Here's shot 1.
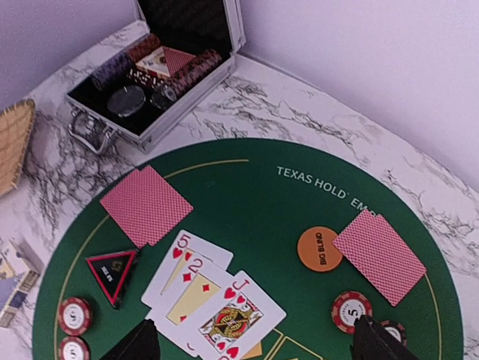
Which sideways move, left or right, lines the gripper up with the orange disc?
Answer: Right.
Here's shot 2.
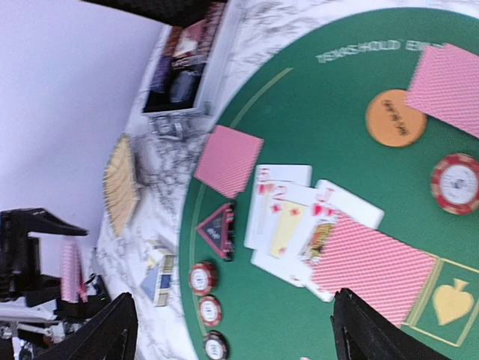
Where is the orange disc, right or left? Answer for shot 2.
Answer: Right.
